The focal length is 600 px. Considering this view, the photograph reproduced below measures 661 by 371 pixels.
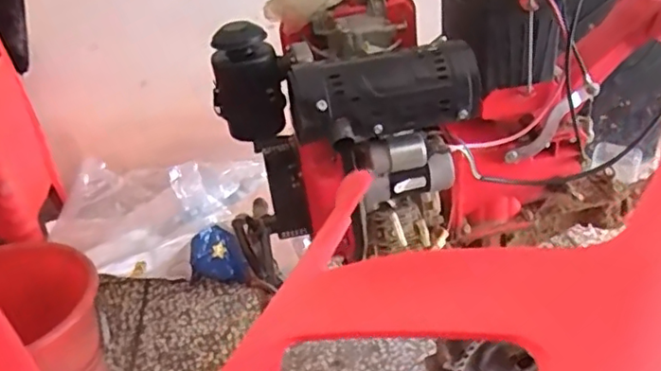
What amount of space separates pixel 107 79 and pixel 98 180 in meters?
0.539

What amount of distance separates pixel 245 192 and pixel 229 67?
37.17 inches

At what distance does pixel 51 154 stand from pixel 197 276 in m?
0.611

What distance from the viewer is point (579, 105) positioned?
1005 mm

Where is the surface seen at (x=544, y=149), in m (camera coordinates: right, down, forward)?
(0.379, -0.064, 1.053)

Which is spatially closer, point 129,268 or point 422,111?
point 422,111

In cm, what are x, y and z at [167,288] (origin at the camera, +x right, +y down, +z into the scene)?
(-44.4, 27.9, 162.0)

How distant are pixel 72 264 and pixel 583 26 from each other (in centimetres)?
108.3

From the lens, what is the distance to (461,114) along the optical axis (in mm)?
851

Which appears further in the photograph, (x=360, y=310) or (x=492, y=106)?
(x=492, y=106)

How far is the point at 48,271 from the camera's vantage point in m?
1.118

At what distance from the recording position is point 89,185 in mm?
1326

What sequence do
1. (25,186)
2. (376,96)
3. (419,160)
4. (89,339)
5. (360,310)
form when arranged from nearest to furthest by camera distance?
(360,310)
(376,96)
(419,160)
(89,339)
(25,186)

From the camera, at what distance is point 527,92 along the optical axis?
968 millimetres

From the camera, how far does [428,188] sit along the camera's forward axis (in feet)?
3.152

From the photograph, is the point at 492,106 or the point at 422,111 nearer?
the point at 422,111

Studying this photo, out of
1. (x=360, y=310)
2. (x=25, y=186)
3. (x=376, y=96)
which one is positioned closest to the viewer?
(x=360, y=310)

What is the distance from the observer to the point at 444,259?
344 millimetres

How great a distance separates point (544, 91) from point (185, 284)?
1080mm

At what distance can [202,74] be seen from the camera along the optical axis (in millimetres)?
1735

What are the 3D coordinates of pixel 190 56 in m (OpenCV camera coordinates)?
(-0.410, -0.380, 1.751)

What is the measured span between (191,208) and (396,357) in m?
0.608

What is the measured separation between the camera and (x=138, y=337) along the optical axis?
4.885 ft
